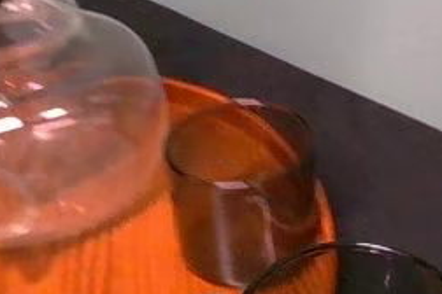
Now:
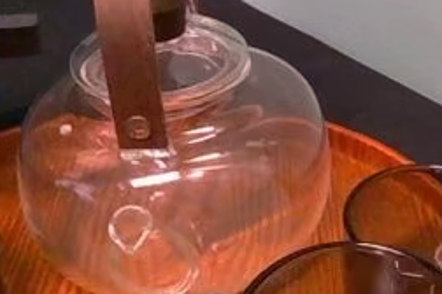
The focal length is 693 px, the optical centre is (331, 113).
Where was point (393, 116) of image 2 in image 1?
[240, 73]
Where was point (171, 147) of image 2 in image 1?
[3, 98]
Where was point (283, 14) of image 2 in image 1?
out of view
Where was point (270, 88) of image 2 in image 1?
[104, 45]
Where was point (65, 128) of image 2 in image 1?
out of view
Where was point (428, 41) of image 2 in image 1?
[270, 3]
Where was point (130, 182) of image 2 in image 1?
out of view
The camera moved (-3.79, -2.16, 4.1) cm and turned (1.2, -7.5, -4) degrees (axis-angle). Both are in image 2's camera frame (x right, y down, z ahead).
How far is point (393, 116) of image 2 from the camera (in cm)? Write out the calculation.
Match in image 1: (240, 73)
Lens distortion: small
Corrected for the turn = (240, 73) rotated by (-1.2, 7.5, 4) degrees = (334, 85)
Shift in x = 334 - 393 = -59 px
Pixels from centre = 334 - 331 = 3 px
Depth = (focal length × move right - pixels from centre × move ahead) / shift = (693 × (-3.79) - 3 × 4.1) / (-59) = (-2626.47 - 12.3) / (-59) = -2638.77 / (-59) = 44.7 cm
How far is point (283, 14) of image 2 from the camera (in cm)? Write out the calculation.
Match in image 1: out of view, so can't triangulate
Depth by eye ≈ 58.3 cm
